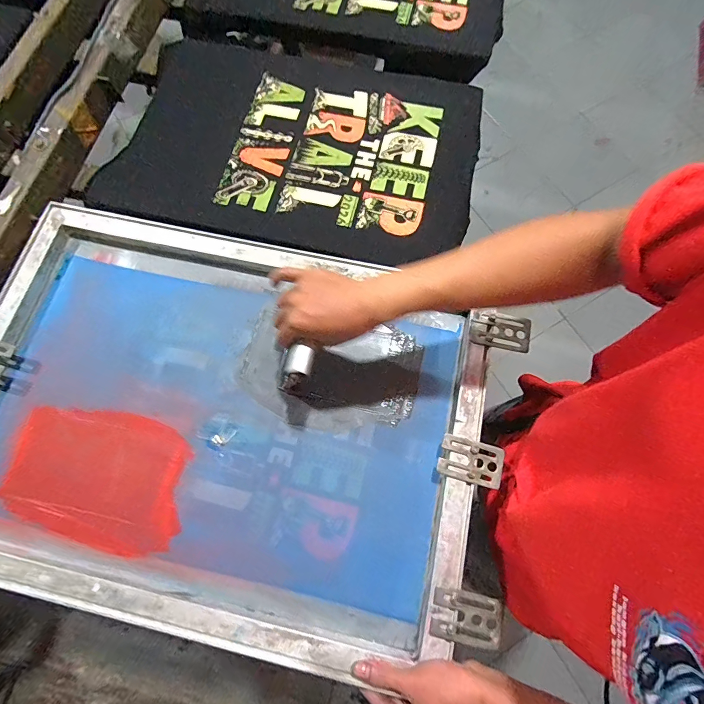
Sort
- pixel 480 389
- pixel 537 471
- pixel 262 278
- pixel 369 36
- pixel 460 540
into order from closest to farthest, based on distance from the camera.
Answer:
pixel 537 471
pixel 460 540
pixel 480 389
pixel 262 278
pixel 369 36

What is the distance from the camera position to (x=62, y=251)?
57.4 cm

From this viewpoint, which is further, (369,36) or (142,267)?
(369,36)

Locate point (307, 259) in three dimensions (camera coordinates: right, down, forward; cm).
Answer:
(-6.7, -13.9, 55.3)

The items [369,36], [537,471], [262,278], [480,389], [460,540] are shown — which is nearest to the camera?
[537,471]

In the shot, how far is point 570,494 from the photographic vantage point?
313 mm

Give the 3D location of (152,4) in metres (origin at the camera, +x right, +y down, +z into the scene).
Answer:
(-0.407, -0.706, 0.743)

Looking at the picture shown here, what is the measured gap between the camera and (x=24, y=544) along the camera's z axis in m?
0.457

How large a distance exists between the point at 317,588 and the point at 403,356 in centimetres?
32.0

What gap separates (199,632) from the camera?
1.375 feet

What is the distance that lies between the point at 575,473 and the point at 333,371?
1.035 feet

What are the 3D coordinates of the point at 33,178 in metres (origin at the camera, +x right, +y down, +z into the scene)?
(-0.512, -0.279, 0.586)

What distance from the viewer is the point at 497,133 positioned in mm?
1822

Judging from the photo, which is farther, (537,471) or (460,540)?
(460,540)

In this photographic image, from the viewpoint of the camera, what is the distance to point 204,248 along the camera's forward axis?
22.16 inches

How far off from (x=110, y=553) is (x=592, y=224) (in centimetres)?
65.6

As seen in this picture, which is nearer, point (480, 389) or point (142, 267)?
point (480, 389)

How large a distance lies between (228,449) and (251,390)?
8.4 centimetres

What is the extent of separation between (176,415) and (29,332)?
10.33 inches

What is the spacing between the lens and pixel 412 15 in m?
0.745

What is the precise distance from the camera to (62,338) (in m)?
0.545

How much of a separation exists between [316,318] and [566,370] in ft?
4.401

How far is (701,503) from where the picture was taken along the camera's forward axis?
19.6cm
